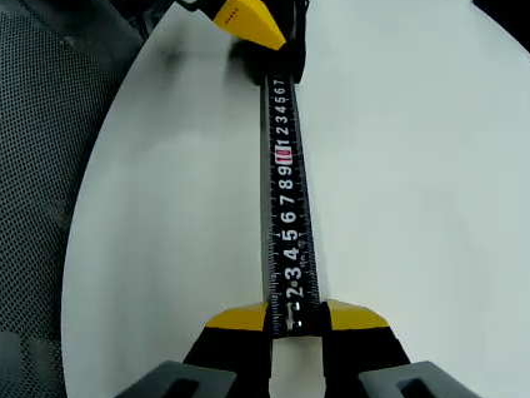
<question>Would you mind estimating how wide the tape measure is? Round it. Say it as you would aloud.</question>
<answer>two centimetres</answer>
